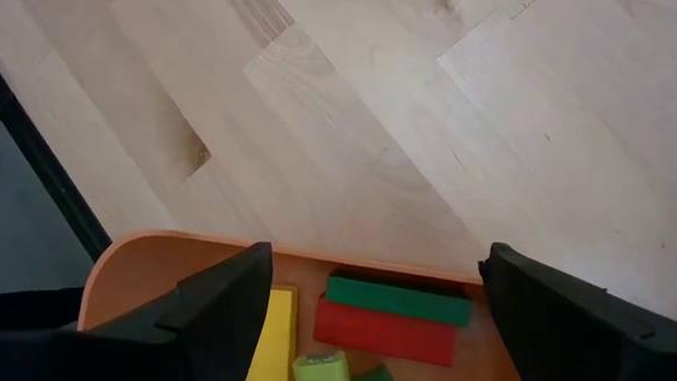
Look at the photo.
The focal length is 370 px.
**Question:** Which one is more distant from the lens: the spot at (383, 63) or the orange tray located at (148, 258)? Tell me briefly.
**Answer:** I'd go with the spot at (383, 63).

**Question:** Distance of the orange tray located at (148, 258) relative to the spot at (621, 68)? Tell me briefly.
**Answer:** About 0.265 metres.

**Question:** Range to the spot at (621, 68)? Tell me briefly.
**Answer:** Close to 0.197 metres.

**Question:** What depth would a depth sensor at the camera report for the spot at (628, 176)? Tell me briefly.
**Answer:** Around 0.195 metres.

**Question:** From the camera's point of view, which is nearer: the spot at (631, 35) or the spot at (1, 21)? Tell me briefly.
**Answer:** The spot at (631, 35) sits closer.

**Question:** Guess how far the spot at (315, 378) is from the lens. Tell me briefly.
**Answer:** It's 0.177 metres away.

